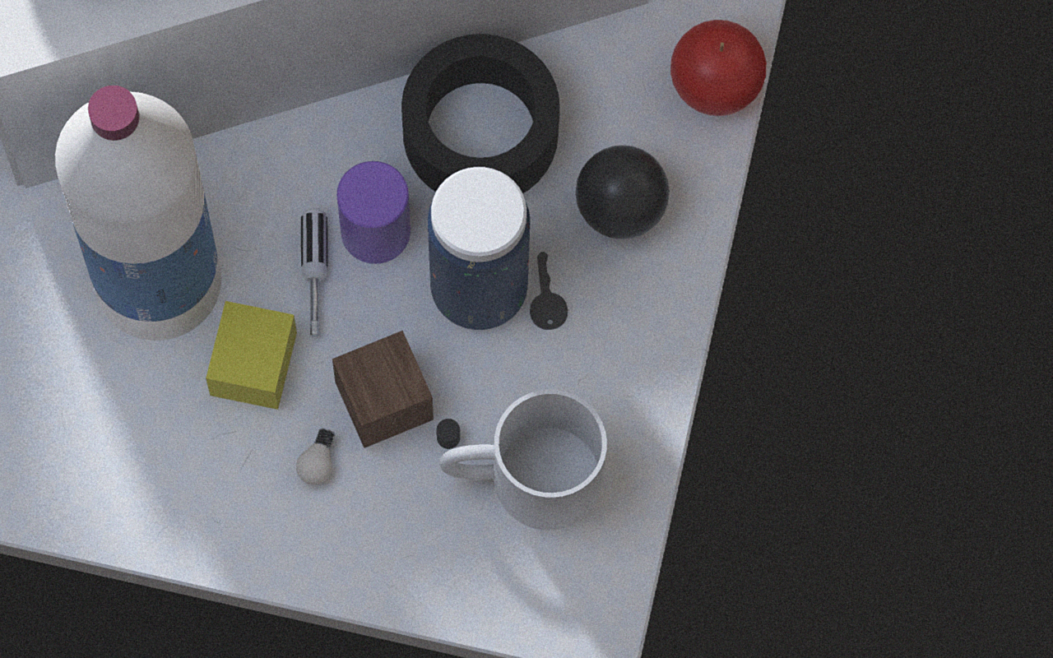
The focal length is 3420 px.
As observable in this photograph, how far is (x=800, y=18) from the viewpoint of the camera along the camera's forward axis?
3207 mm

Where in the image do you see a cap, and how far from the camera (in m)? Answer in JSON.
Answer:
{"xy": [448, 433], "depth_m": 2.326}

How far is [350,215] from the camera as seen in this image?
2.318 metres

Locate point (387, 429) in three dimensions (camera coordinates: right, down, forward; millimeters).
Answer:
(-94, 68, 2325)

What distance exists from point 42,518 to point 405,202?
326 mm

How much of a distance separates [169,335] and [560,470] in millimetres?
286

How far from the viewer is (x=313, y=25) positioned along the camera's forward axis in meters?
2.301

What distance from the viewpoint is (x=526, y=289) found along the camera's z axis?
235.5 centimetres

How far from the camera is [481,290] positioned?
2287mm

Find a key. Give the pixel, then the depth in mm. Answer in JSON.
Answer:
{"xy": [547, 301], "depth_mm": 2374}

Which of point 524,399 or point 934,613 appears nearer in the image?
point 524,399

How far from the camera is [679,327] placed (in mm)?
2372

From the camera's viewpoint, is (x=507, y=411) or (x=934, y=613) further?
(x=934, y=613)

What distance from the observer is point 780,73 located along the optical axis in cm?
318.8

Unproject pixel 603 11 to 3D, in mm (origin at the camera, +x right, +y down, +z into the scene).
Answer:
(55, -227, 2438)

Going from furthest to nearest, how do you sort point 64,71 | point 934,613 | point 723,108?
1. point 934,613
2. point 723,108
3. point 64,71

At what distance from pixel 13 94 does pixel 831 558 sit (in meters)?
1.057

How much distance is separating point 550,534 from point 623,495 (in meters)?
0.057

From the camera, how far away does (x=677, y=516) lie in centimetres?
304.8
